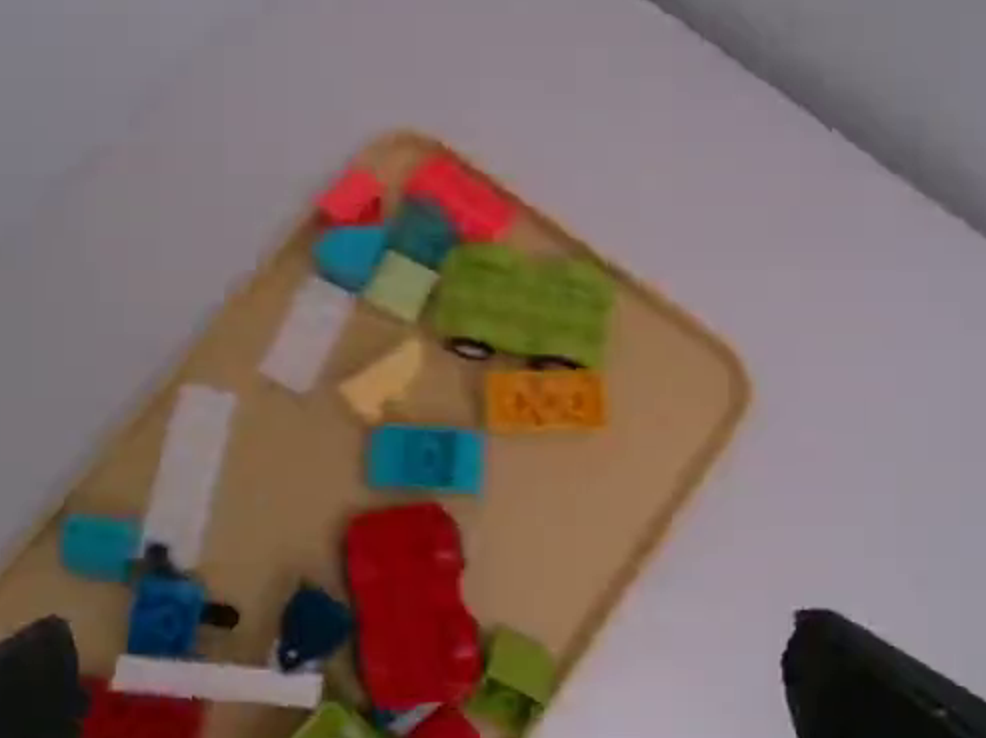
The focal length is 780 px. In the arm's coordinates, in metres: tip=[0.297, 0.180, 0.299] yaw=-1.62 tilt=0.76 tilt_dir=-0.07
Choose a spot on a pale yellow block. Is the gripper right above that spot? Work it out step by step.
Pale yellow block: pixel (379, 385)
Spot straight below the gripper: (422, 628)
Gap right in the image ≈ -0.023 m
Gap up in the image ≈ 0.122 m
Image right, in the arm's axes = (cos(yaw), sin(yaw)) = (cos(-1.62), sin(-1.62)) = (-0.049, -0.999)
Image up, in the arm's axes = (-sin(yaw), cos(yaw)) = (0.999, -0.049)
Move = gap right × image right + gap up × image up = -0.023 × (-0.049, -0.999) + 0.122 × (0.999, -0.049) = (0.123, 0.017) m
Target = tip + move = (0.297, 0.180) + (0.123, 0.017) = (0.420, 0.197) m
Length of the move = √(0.123² + 0.017²) = 0.124 m
Lined up (within 0.02 m)? 0.124 ≥ 0.02, so no
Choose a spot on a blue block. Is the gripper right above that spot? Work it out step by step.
Blue block: pixel (99, 545)
Spot straight below the gripper: (422, 628)
Gap right in the image ≈ -0.163 m
Gap up in the image ≈ 0.040 m
Image right, in the arm's axes = (cos(yaw), sin(yaw)) = (cos(-1.62), sin(-1.62)) = (-0.049, -0.999)
Image up, in the arm's axes = (-sin(yaw), cos(yaw)) = (0.999, -0.049)
Move = gap right × image right + gap up × image up = -0.163 × (-0.049, -0.999) + 0.040 × (0.999, -0.049) = (0.048, 0.161) m
Target = tip + move = (0.297, 0.180) + (0.048, 0.161) = (0.345, 0.341) m
Length of the move = √(0.048² + 0.161²) = 0.168 m
Lined up (within 0.02 m)? 0.168 ≥ 0.02, so no
